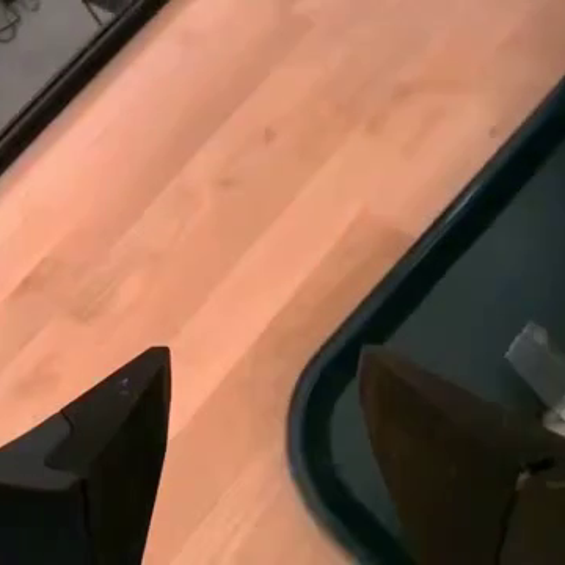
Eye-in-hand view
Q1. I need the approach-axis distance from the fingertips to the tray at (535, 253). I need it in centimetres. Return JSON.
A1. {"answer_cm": 18.3}

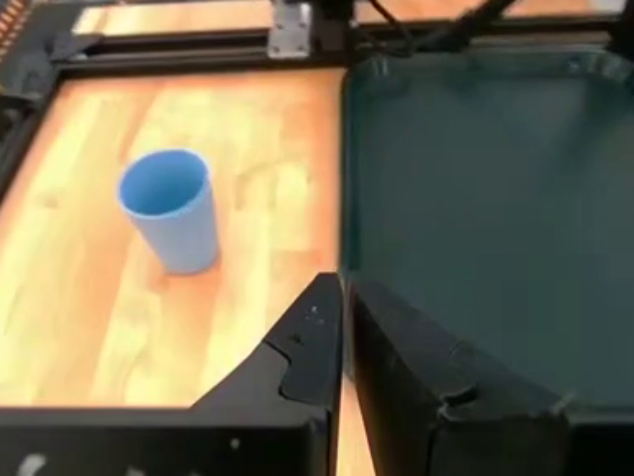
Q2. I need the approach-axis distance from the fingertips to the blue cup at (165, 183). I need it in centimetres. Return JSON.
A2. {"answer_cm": 35.0}

